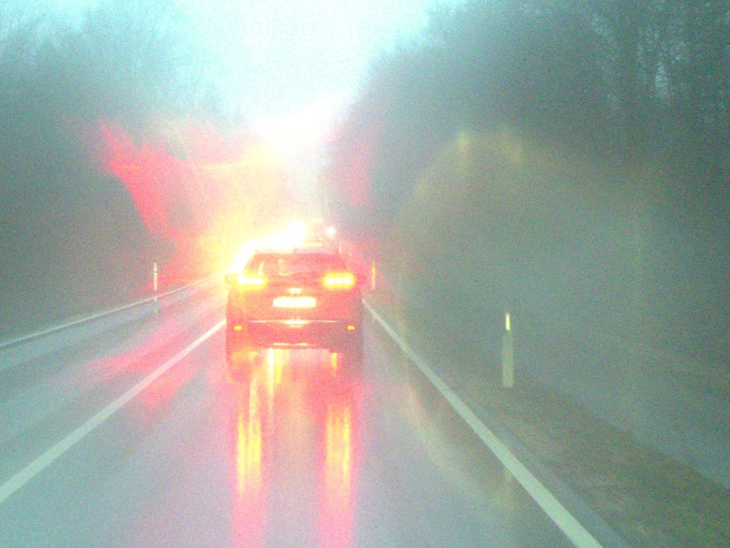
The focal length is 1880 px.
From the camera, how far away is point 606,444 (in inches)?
605

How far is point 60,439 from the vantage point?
13614 mm

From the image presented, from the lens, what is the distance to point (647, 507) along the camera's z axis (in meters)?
11.4

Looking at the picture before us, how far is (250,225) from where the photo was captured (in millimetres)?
22612

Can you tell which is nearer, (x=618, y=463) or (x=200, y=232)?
(x=618, y=463)

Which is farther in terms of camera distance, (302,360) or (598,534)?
(302,360)

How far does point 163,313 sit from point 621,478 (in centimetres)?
1061

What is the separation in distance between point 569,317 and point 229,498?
4.71 metres

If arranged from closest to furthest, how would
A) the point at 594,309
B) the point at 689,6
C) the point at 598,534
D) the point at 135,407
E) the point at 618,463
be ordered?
1. the point at 598,534
2. the point at 618,463
3. the point at 135,407
4. the point at 594,309
5. the point at 689,6

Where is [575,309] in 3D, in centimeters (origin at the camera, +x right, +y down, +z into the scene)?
(236, 40, 2114)

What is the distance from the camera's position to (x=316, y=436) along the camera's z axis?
74.5 ft

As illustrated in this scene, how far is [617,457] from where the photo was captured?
13913 mm

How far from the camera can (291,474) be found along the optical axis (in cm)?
2268

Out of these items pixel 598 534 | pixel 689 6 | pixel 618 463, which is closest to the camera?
pixel 598 534

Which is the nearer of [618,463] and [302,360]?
[618,463]

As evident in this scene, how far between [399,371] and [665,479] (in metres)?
9.91

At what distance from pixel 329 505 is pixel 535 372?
10.7ft

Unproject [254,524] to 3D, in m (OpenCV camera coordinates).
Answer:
(-1.33, 2.99, 22.63)

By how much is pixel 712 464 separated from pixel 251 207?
10.4m

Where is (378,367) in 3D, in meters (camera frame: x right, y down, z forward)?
(0.16, 1.13, 22.79)

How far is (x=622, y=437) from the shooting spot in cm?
1559

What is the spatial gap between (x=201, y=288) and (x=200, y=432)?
1729mm

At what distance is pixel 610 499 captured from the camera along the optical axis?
11917mm
